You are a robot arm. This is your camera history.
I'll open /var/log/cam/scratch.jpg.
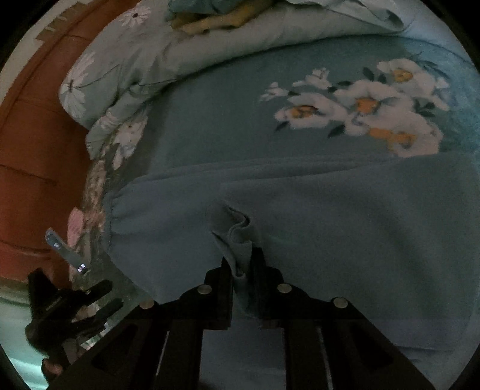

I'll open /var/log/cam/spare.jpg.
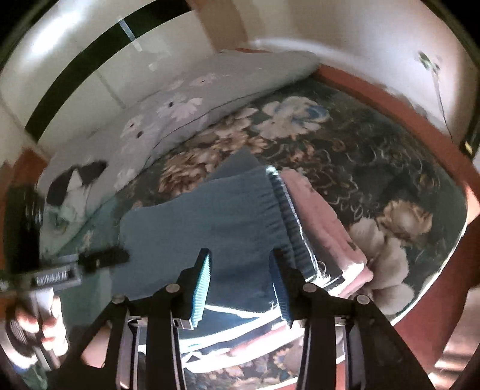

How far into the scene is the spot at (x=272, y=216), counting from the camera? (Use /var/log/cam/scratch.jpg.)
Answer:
14 cm
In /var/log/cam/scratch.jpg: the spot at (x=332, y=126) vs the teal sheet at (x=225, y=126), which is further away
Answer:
the teal sheet at (x=225, y=126)
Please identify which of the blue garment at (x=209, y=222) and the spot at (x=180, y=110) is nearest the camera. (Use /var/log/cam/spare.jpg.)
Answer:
the blue garment at (x=209, y=222)
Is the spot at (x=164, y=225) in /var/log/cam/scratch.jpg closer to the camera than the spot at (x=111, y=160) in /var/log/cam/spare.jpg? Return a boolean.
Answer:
true
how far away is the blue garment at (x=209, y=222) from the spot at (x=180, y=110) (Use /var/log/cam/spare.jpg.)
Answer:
53 cm
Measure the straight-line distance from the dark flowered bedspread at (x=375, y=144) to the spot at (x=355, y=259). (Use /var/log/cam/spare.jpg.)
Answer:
27 cm
